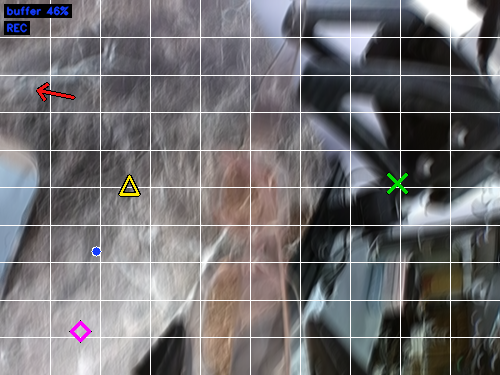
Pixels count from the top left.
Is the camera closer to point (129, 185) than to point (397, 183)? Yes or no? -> No
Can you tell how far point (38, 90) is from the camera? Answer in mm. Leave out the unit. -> 160
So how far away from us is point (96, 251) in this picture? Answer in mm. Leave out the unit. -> 179
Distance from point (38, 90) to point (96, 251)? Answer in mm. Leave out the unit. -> 138
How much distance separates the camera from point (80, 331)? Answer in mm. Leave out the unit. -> 151
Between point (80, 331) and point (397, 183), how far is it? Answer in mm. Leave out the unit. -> 220
